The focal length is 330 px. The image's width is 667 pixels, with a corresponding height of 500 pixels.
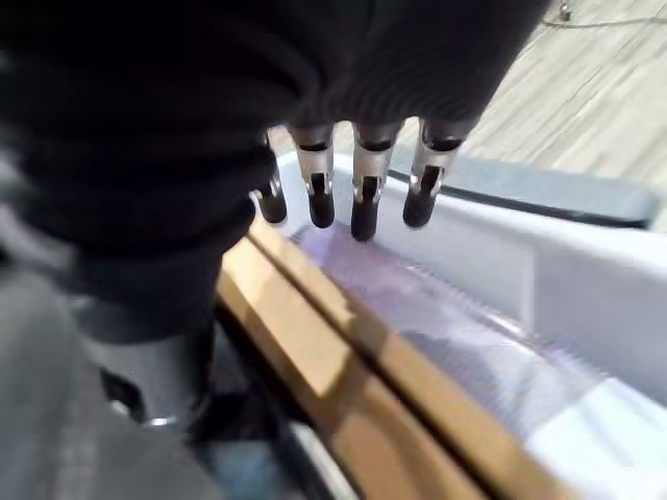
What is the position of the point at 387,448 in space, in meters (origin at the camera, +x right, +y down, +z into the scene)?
(0.021, 0.054, 0.098)

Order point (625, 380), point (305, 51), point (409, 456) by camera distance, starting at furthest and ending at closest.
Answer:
point (625, 380)
point (409, 456)
point (305, 51)

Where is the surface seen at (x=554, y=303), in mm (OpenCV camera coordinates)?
(147, 23, 203)

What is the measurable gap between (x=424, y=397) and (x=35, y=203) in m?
0.109

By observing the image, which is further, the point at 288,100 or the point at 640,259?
the point at 640,259

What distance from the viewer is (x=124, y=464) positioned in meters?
0.162

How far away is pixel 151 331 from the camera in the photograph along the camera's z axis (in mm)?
94

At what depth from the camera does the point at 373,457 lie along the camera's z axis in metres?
0.098

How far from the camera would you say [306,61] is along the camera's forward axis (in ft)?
0.209

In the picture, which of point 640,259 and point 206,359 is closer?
point 206,359

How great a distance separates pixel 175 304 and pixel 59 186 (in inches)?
1.56

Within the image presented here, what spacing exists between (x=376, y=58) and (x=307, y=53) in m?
0.019

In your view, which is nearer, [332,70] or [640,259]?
[332,70]

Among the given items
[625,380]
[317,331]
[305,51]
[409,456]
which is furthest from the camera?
[625,380]

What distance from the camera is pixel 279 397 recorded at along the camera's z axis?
125 mm

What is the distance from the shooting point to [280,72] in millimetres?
63

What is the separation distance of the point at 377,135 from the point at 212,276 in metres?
0.070

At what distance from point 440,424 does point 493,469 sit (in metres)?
0.016

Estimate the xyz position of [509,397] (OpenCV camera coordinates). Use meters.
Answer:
(0.117, 0.080, 0.200)

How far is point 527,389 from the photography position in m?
0.200

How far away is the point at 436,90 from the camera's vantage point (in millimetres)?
85

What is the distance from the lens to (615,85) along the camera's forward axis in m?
0.755
